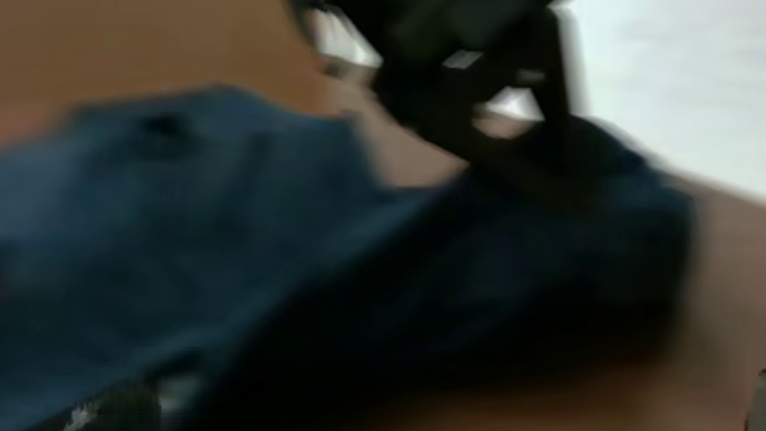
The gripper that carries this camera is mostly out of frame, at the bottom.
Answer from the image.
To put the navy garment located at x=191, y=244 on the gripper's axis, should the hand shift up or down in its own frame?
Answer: down
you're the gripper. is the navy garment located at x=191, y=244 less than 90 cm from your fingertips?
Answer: yes
